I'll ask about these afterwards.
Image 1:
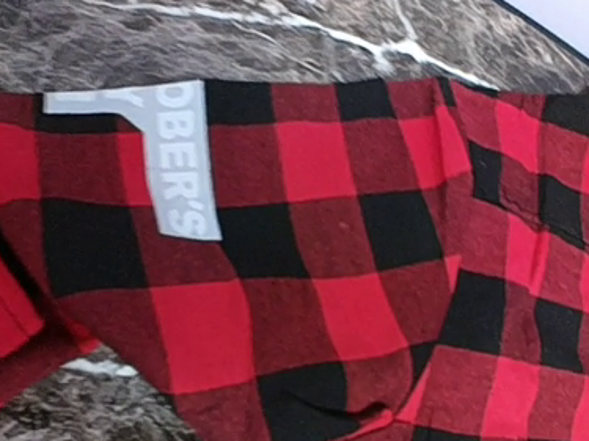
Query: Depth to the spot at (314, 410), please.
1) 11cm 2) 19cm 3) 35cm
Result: 2) 19cm
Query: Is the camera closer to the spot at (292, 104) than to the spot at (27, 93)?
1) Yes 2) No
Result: 2) No
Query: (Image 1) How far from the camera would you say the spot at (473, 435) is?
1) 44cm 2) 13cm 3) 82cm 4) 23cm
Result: 4) 23cm
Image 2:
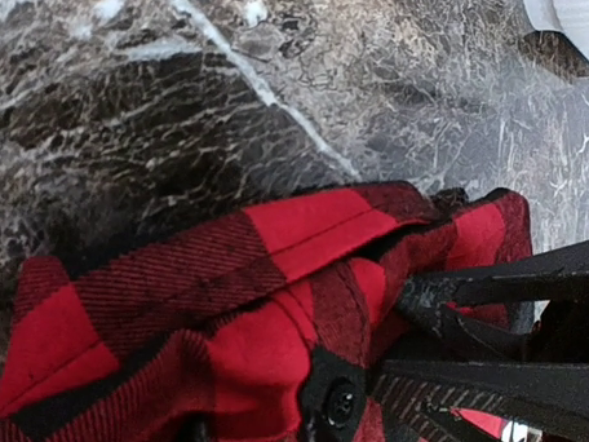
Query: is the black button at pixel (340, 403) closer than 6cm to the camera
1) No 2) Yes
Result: 1) No
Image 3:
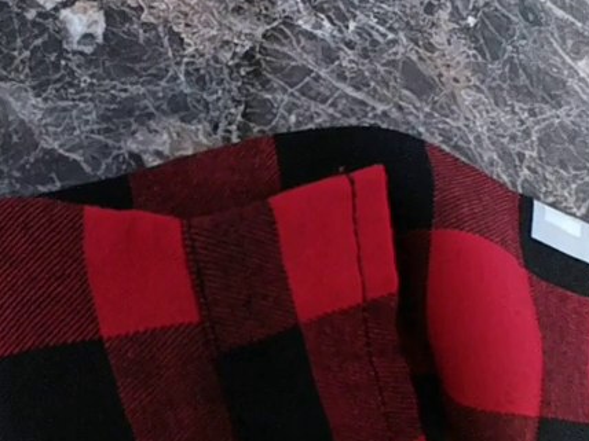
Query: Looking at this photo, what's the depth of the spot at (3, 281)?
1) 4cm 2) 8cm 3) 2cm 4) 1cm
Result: 2) 8cm
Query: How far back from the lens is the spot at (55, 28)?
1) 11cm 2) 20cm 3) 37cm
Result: 1) 11cm
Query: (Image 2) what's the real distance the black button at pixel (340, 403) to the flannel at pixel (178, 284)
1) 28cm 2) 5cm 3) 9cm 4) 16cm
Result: 2) 5cm
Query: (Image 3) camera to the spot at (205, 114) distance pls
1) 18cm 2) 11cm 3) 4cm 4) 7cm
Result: 2) 11cm
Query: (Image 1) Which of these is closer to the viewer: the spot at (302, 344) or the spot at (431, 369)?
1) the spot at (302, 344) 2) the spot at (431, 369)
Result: 1) the spot at (302, 344)
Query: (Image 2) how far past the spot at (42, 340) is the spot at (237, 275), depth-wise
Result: 2cm
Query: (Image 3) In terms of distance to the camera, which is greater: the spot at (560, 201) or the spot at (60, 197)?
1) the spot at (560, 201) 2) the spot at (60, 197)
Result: 1) the spot at (560, 201)
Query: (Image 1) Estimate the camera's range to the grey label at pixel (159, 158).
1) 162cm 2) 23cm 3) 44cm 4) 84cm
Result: 2) 23cm
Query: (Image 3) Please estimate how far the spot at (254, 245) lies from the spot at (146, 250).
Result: 2cm
